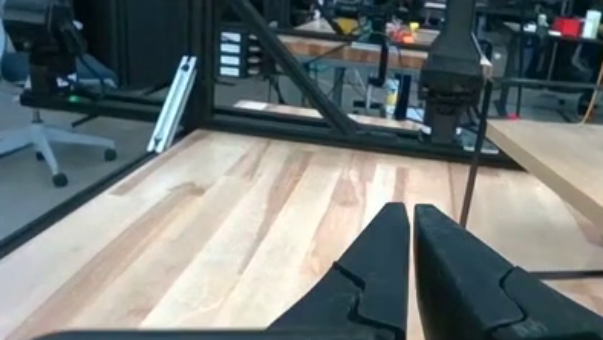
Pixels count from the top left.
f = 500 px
Query: Guess how far pixel [195, 227] is from the lens. Roughly is fine.
Result: Approx. 0.49 metres.
Query: Which has the larger depth value, pixel [109, 19] or pixel [469, 130]?
Result: Pixel [109, 19].
Query: Give the 3D distance separating pixel [593, 40] and pixel [195, 227]. Roughly is fine.
Result: Approx. 3.85 metres.
Query: What's the camera depth reading for pixel [466, 239]? Roughly is fine.
Result: Approx. 0.08 metres.
